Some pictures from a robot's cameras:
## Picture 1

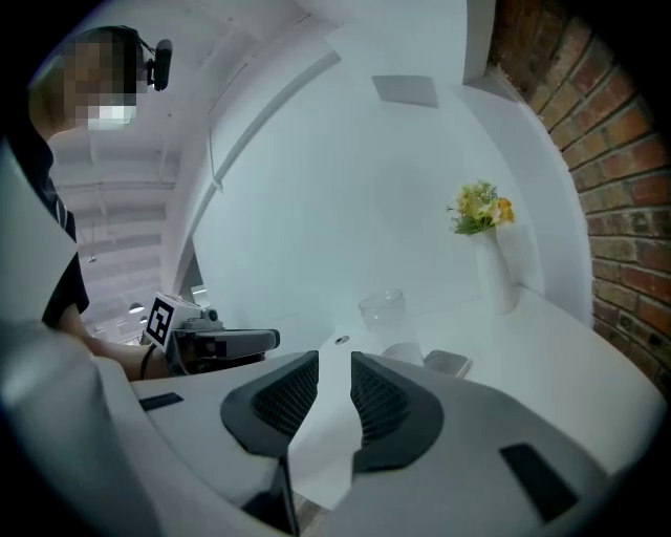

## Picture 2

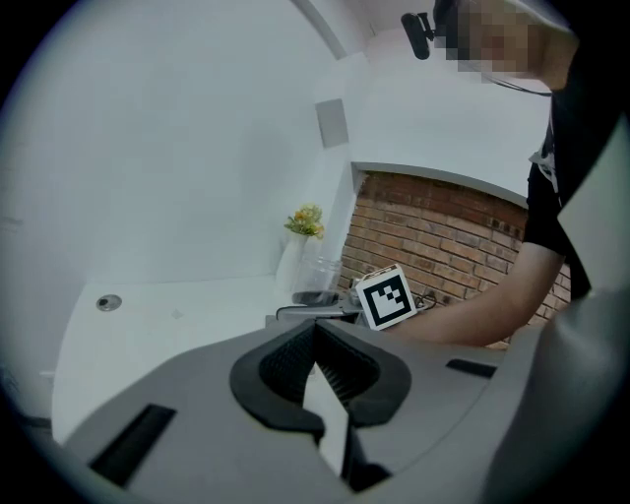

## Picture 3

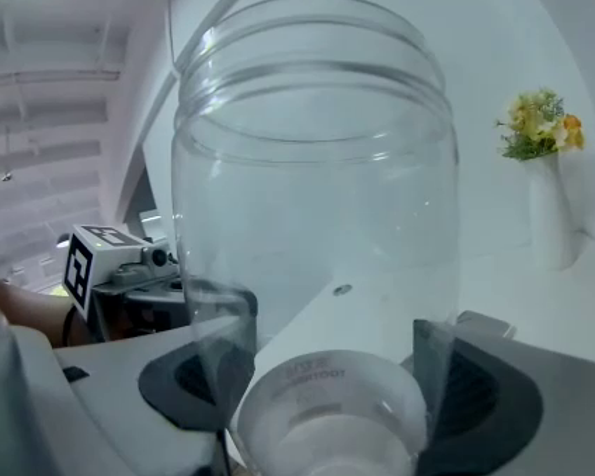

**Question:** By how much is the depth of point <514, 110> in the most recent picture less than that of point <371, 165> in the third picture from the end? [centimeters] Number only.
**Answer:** 33.1

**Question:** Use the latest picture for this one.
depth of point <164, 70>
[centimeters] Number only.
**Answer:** 108.6

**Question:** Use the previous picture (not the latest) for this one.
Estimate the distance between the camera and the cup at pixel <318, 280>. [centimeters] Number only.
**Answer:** 20.7

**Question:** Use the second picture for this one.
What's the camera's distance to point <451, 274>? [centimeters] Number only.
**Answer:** 53.4

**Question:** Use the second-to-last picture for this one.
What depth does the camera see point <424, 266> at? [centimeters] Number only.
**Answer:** 60.3

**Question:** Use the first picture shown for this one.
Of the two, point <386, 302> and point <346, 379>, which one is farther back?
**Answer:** point <346, 379>

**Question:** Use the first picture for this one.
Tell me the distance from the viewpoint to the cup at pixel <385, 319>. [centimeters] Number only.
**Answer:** 20.7

